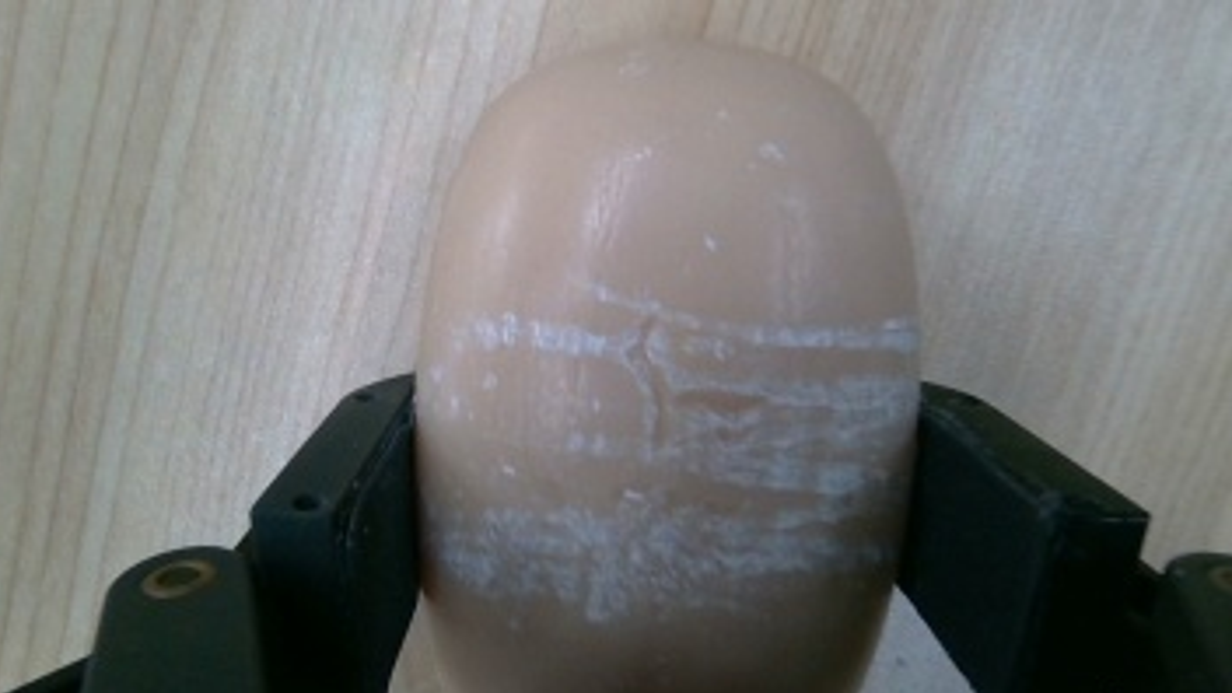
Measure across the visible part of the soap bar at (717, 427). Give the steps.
Physical span ≈ 5.0 cm
Edges: (418, 427), (915, 427)
Span in the image = 915 - 418 = 497 px
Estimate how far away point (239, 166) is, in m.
0.10
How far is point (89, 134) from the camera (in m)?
0.10
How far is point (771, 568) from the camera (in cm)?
7.1
